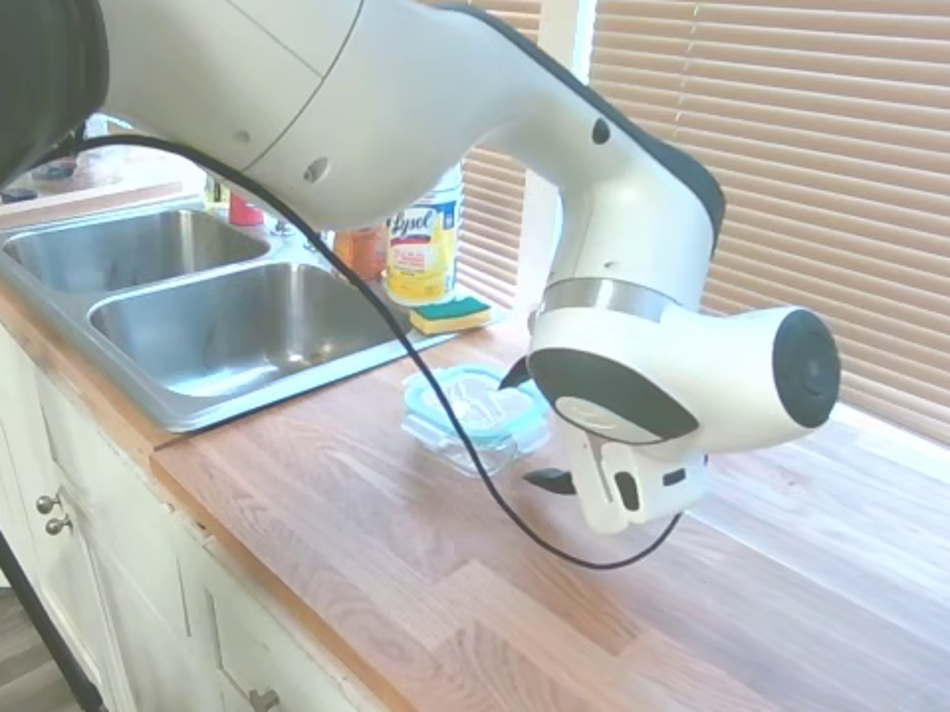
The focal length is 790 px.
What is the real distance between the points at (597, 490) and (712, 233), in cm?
23.4
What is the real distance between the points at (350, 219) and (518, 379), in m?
0.421
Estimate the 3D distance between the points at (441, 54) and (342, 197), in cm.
7.2
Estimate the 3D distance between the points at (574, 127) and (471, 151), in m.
0.102
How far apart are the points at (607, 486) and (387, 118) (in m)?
0.407
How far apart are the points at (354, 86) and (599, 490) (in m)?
0.430
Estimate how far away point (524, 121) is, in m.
0.416
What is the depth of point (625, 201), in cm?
46.6
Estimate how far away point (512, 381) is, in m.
0.740
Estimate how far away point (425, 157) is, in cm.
32.5
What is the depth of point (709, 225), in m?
0.480
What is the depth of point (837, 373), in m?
0.450
